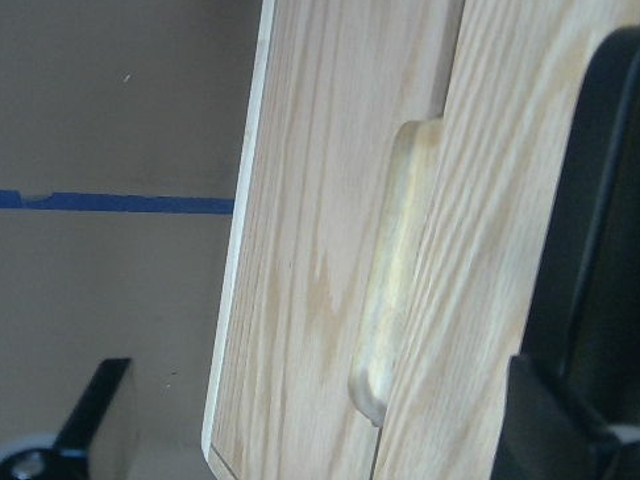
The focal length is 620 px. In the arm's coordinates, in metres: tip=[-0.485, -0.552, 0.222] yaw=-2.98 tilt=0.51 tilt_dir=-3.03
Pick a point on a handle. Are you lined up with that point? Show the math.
Handle: at (412, 169)
Where the gripper would land: (113, 218)
Error right in the picture: about 0.084 m
Error up in the picture: about 0.039 m
Picture right, in the arm's axes = (cos(yaw), sin(yaw)) = (cos(-2.98), sin(-2.98)) = (-0.987, -0.161)
Picture up, in the arm's axes = (-sin(yaw), cos(yaw)) = (0.161, -0.987)
Move = error right * picture right + error up * picture up = 0.084 * (-0.987, -0.161) + 0.039 * (0.161, -0.987) = (-0.077, -0.052) m
Target = tip + move = (-0.485, -0.552) + (-0.077, -0.052) = (-0.562, -0.604) m
Length of the move = sqrt((-0.077)^2 + (-0.052)^2) = 0.093 m
Lined up (within 0.02 m)? 0.093 >= 0.02, so no
